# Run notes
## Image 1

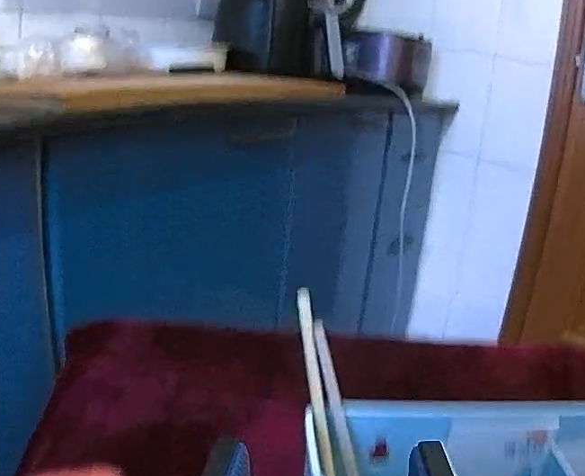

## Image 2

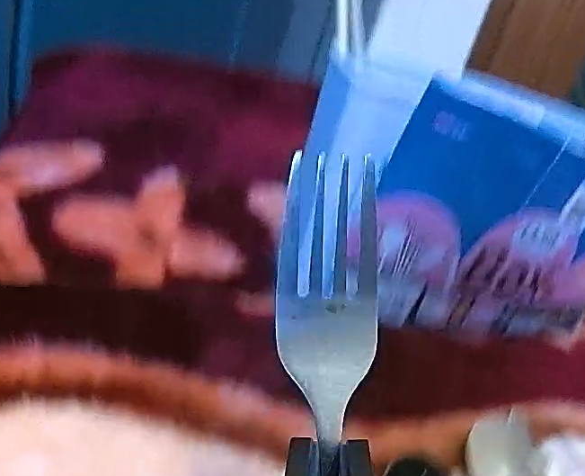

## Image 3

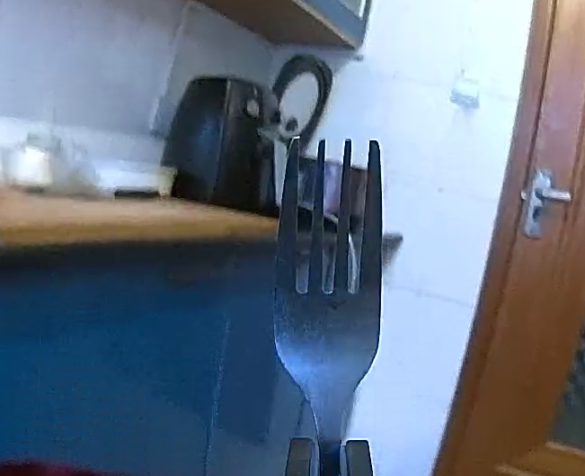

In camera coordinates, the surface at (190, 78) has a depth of 141.8 centimetres.
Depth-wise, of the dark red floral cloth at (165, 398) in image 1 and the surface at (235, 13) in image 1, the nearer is the dark red floral cloth at (165, 398) in image 1.
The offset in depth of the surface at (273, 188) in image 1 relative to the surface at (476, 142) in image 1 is -60.2 centimetres.
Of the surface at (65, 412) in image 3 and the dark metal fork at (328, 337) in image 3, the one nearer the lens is the dark metal fork at (328, 337) in image 3.
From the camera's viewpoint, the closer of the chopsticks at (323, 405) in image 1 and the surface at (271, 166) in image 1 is the chopsticks at (323, 405) in image 1.
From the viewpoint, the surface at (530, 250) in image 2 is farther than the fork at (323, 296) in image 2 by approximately 11.3 centimetres.
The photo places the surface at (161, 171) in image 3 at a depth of 105.8 centimetres.
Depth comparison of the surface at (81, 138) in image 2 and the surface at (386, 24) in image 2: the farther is the surface at (386, 24) in image 2.
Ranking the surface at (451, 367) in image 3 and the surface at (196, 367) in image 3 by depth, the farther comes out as the surface at (451, 367) in image 3.
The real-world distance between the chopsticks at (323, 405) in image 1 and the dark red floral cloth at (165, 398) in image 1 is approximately 21.1 centimetres.
